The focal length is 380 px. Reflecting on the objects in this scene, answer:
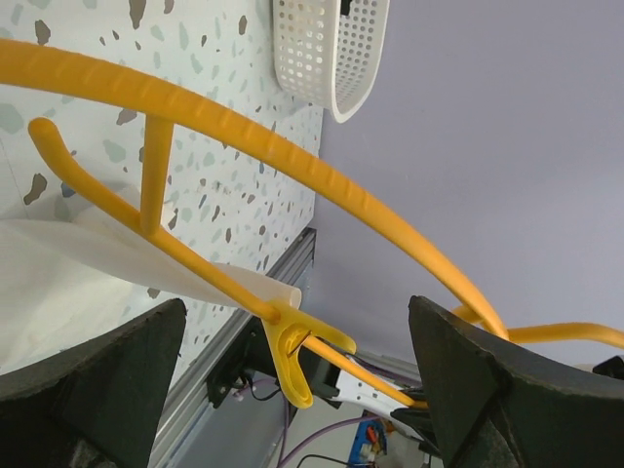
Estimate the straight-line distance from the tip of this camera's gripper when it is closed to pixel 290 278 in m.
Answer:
0.596

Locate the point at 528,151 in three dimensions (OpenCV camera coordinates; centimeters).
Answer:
(33.5, -13.6, 60.0)

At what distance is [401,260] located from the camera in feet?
2.555

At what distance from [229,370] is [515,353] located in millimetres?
509

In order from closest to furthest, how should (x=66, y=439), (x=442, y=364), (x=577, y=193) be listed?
1. (x=66, y=439)
2. (x=442, y=364)
3. (x=577, y=193)

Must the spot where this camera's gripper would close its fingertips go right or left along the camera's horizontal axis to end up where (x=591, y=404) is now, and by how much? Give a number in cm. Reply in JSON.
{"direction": "right", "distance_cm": 4.6}

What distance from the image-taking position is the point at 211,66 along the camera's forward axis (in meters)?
0.347

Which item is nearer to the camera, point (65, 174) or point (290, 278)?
point (65, 174)

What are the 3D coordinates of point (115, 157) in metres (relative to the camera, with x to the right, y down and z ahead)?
(-0.146, -0.057, 0.271)

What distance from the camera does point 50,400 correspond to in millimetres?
70

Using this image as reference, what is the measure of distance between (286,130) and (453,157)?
295 millimetres

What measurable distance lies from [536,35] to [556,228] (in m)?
0.307

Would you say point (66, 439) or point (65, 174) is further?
point (65, 174)

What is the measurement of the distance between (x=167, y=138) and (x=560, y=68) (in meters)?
0.622

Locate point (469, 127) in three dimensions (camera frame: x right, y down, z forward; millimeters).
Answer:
(245, -178, 614)

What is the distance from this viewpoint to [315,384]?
0.523 m

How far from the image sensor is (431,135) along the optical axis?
2.101 ft

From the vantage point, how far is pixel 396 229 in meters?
0.113

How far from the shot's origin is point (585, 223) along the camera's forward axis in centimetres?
62.0

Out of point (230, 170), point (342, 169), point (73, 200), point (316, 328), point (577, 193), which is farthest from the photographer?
point (342, 169)

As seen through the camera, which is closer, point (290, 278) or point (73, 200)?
point (73, 200)

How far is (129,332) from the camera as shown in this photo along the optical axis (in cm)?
10.4

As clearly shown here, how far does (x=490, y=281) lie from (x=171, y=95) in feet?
2.471

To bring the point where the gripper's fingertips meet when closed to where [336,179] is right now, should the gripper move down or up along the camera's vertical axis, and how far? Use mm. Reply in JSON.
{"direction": "up", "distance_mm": 40}

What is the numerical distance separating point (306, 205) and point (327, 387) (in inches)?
13.24

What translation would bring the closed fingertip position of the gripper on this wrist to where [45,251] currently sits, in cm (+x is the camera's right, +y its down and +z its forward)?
(-16.5, -1.6, 9.0)

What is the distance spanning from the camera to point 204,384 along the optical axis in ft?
1.651
